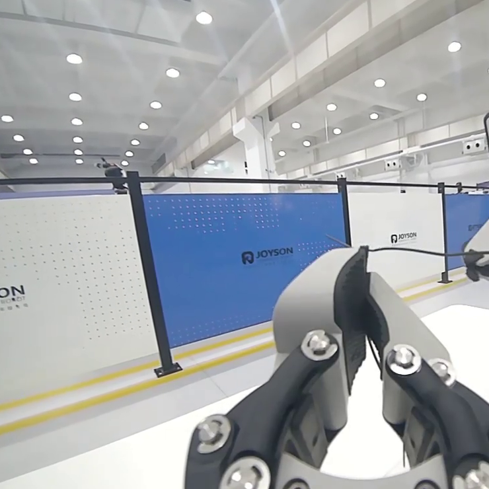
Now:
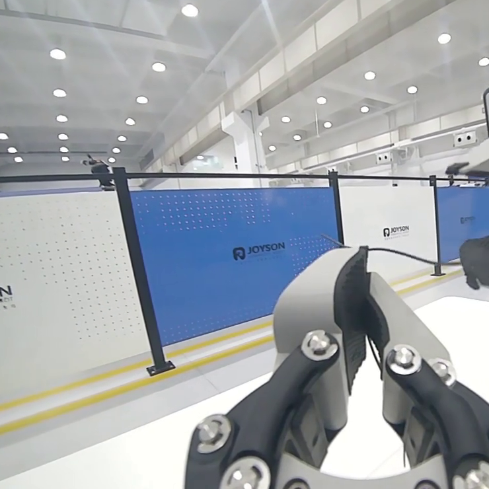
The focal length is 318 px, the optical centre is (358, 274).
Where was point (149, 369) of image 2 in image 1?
[157, 370]
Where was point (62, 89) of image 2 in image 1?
[78, 93]
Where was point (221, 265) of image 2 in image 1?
[229, 269]
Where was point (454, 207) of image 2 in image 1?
[462, 215]
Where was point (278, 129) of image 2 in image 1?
[288, 135]
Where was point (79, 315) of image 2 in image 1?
[89, 315]
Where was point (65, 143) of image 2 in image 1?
[80, 145]
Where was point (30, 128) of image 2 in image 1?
[46, 130]
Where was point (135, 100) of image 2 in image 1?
[149, 105]
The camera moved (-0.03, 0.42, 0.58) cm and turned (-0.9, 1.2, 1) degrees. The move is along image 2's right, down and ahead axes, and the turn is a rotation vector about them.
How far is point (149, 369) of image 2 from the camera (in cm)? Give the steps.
Same point in image 1: (157, 370)
Lens distortion: too large to triangulate
Depth ≈ 181.0 cm
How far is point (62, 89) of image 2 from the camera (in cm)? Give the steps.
Same point in image 1: (78, 93)
Lens distortion: too large to triangulate
Depth ≈ 453.7 cm
